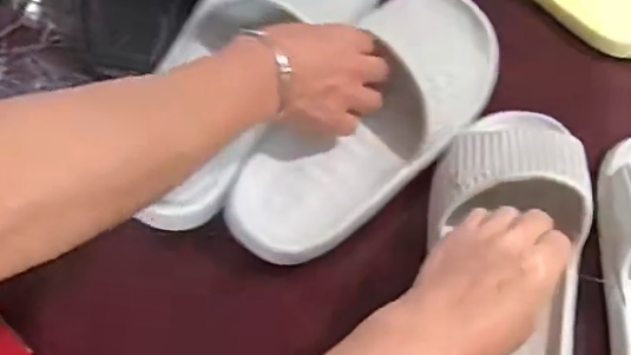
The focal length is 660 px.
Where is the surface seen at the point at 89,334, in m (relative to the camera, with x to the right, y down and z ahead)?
(-0.152, 0.106, 0.462)

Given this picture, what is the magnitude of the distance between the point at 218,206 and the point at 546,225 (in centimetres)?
22.9

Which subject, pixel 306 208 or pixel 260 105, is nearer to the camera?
pixel 260 105

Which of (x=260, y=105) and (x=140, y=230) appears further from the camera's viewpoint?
(x=140, y=230)

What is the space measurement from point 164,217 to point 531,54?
1.282 ft

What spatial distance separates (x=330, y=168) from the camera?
488 mm

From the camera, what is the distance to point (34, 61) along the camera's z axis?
0.646 meters

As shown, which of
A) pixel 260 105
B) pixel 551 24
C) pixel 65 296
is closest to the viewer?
pixel 260 105

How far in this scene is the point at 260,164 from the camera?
1.578 feet

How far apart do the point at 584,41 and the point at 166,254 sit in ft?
1.454

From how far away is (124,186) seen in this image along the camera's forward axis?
0.295m

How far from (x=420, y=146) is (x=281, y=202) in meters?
0.109

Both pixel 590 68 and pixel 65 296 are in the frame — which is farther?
pixel 590 68

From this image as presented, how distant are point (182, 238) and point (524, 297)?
0.796 feet

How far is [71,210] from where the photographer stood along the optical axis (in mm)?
270

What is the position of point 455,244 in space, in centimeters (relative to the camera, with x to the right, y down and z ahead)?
(8.4, 4.0, 38.6)

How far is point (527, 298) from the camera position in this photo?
0.363 m

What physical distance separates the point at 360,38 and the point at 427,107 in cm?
7.0

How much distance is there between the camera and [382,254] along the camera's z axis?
0.478m

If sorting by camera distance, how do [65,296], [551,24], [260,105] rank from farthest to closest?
[551,24], [65,296], [260,105]

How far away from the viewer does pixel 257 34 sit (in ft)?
1.373

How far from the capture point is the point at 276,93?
1.347ft

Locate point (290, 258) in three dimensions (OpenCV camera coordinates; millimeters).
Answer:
(-17, 57, 464)
